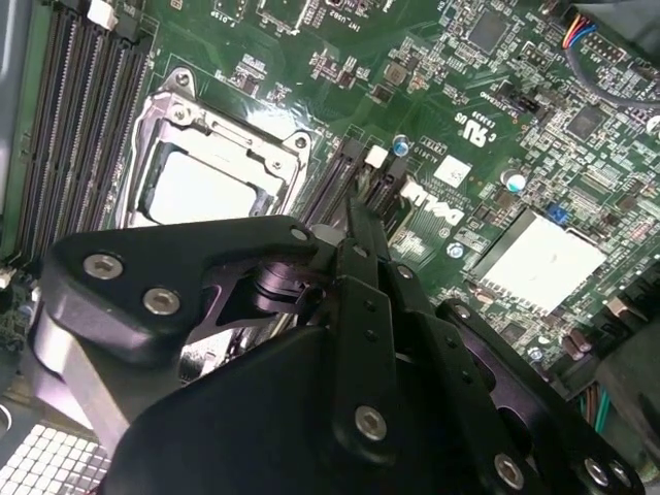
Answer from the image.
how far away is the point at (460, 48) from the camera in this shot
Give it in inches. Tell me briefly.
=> The z-distance from the camera to the point at (460, 48) is 6.4 inches.
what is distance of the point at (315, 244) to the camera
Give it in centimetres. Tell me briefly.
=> Measured from the camera, the point at (315, 244) is 12.4 centimetres away.
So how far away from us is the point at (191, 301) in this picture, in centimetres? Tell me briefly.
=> Measured from the camera, the point at (191, 301) is 7.6 centimetres away.
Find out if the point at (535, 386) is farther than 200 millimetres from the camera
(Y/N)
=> N
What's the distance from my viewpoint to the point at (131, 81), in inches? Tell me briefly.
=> Seen from the camera, the point at (131, 81) lies at a depth of 6.7 inches.
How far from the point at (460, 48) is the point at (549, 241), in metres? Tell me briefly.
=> The estimated distance from the point at (460, 48) to the point at (549, 241) is 0.098 metres.
